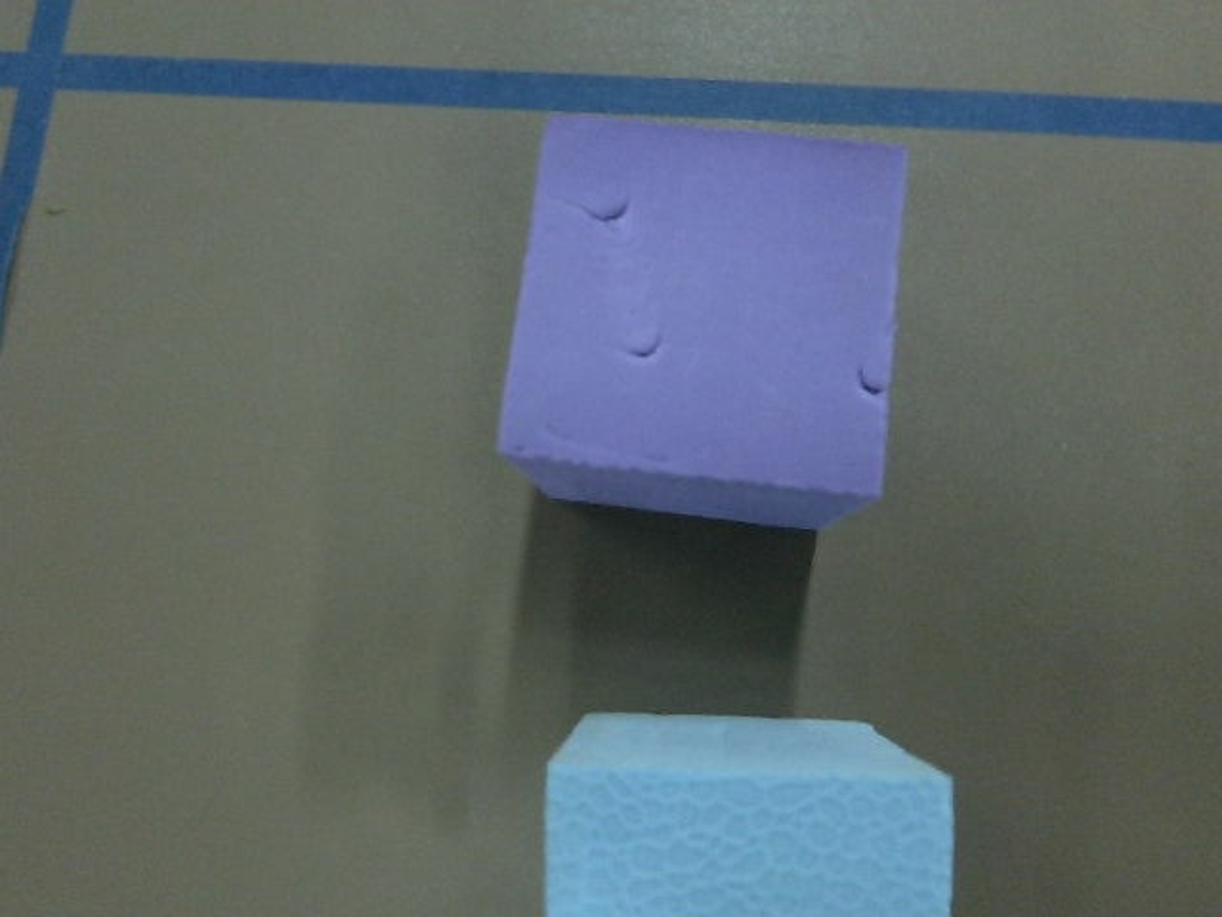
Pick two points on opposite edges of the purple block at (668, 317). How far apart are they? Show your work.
Actual size ≈ 6.0 cm
Endpoints: (520, 302), (892, 341)
Apparent size = √((892 - 520)² + (341 - 302)²) = 374 px
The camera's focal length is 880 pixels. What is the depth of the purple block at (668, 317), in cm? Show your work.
Distance from the camera = focal length × actual size / apparent size = 880 × 6.0 / 374 = 14.1 cm
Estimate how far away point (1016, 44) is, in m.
0.212
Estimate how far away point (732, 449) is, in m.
0.139
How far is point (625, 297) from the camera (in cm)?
14.4
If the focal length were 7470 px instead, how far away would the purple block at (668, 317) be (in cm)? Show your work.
Distance from the camera = focal length × actual size / apparent size = 7470 × 6.0 / 374 = 119.8 cm
